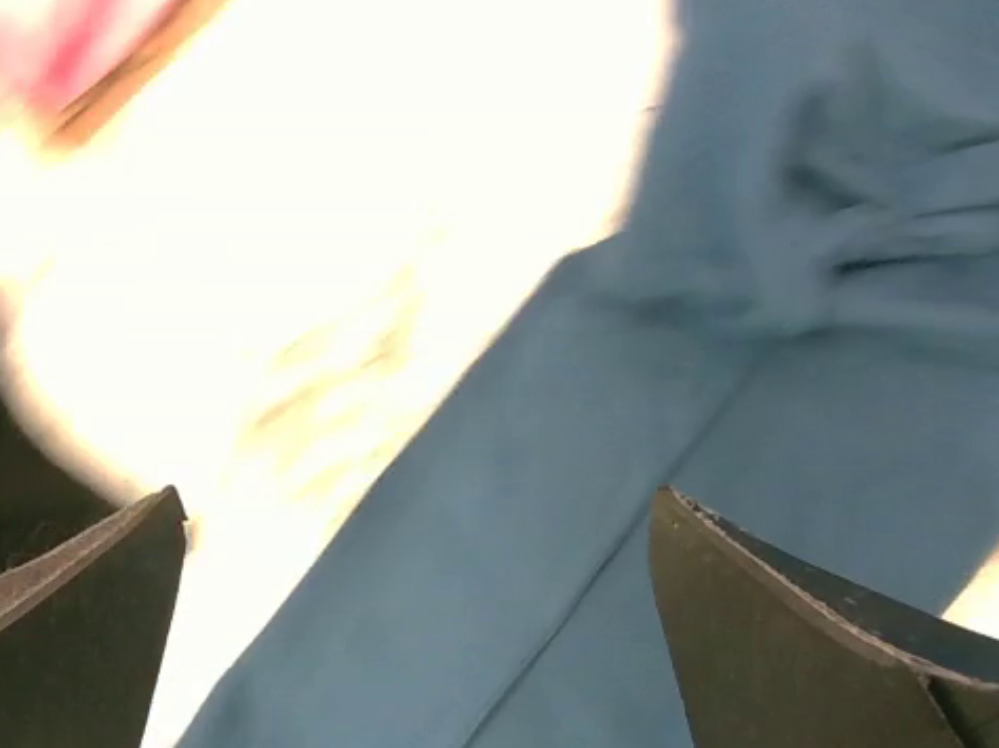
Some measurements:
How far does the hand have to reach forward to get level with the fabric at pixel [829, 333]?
Around 16.8 centimetres

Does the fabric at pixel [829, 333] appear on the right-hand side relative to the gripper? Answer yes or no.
Yes

